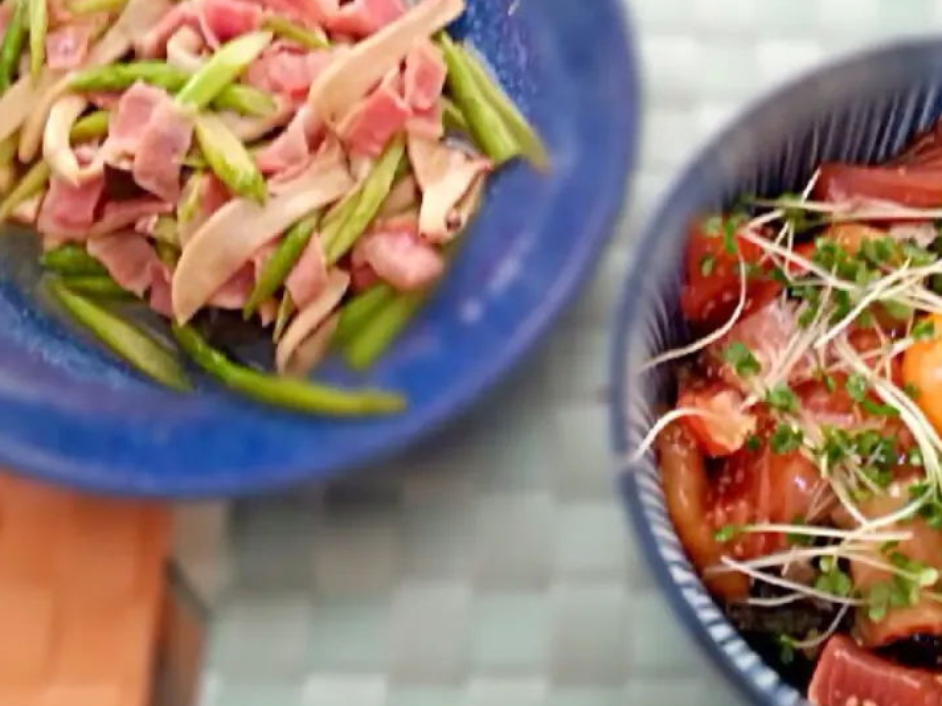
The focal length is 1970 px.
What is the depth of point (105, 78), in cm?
50.4
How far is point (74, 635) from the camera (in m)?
0.454
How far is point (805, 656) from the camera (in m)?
0.449
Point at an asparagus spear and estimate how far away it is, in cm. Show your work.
Location: (285, 385)
Endpoints: (173, 337), (401, 409)
Apparent span = sqrt((401 - 173)^2 + (409 - 337)^2) = 239 px
Actual span ≈ 5.6 cm
Distance from the camera = focal length * actual span / apparent span = 1970 * 5.6 / 239 = 46.2 cm
